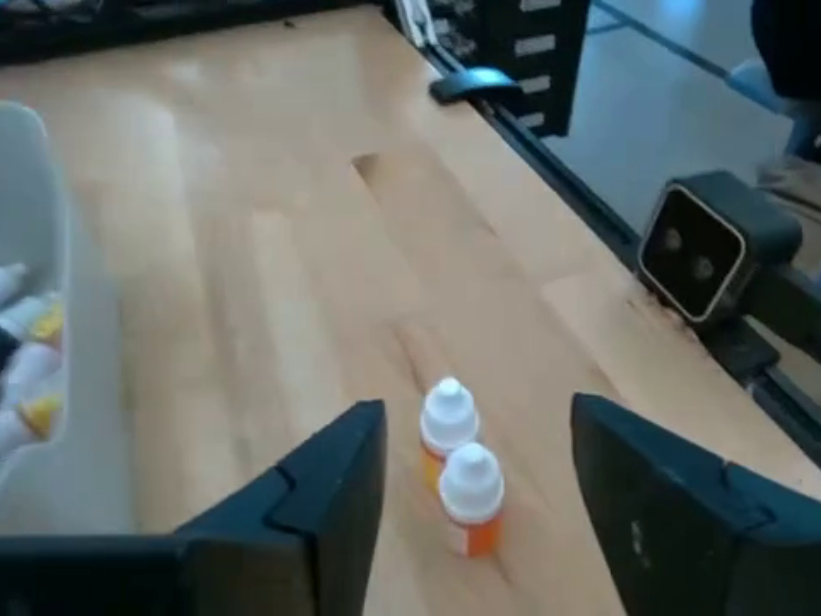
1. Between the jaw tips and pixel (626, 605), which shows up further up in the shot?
The jaw tips are further up in the shot.
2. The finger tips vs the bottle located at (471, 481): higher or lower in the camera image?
The finger tips are higher in the camera image.
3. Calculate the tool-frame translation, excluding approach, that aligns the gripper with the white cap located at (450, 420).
The gripper should go 0.3 cm to the left and 2.6 cm down.
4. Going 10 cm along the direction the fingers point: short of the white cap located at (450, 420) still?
no
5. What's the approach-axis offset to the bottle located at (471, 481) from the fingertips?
That'd be 2.2 cm.
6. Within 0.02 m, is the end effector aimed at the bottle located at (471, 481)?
no
